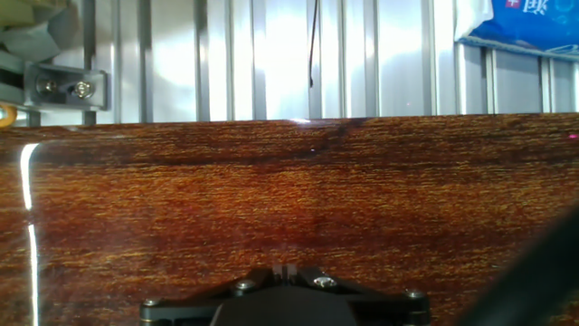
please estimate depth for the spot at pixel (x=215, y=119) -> 28.9 cm
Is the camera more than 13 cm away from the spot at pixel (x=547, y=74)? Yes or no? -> yes
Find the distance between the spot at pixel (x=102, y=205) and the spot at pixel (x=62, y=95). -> 7.8 cm
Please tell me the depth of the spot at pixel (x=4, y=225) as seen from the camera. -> 28.4 cm
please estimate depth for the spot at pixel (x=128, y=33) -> 29.1 cm
